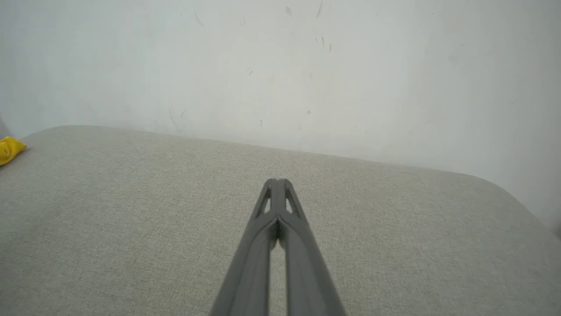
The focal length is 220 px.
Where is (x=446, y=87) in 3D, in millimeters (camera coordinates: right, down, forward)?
(380, -160, 476)

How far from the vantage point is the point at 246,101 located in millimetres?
563

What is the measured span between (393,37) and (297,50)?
0.652ft

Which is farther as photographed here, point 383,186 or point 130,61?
point 130,61

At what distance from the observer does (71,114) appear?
26.29 inches

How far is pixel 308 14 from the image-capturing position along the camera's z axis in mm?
435

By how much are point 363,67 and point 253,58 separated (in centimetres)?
25.0

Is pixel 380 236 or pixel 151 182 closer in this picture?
pixel 380 236

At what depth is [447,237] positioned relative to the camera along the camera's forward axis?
0.289 m

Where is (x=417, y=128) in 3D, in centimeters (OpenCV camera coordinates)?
(35.3, -7.4, 54.2)

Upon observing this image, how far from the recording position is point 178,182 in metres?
0.333

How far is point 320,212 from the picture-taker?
0.999 feet

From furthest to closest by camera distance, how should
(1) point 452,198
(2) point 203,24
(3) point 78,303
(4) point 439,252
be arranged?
(2) point 203,24
(1) point 452,198
(4) point 439,252
(3) point 78,303

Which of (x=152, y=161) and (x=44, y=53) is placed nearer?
(x=152, y=161)

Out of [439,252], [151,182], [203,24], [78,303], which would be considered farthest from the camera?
[203,24]

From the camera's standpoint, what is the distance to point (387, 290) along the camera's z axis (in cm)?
22.2

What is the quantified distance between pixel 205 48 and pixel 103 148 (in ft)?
1.001

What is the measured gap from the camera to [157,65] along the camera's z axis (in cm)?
54.1

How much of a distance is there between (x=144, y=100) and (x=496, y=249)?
2.634ft

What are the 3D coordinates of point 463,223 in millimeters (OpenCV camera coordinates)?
(278, 99, 317)

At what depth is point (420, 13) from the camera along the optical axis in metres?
0.406

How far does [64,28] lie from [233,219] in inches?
26.71

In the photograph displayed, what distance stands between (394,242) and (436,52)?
0.411 m
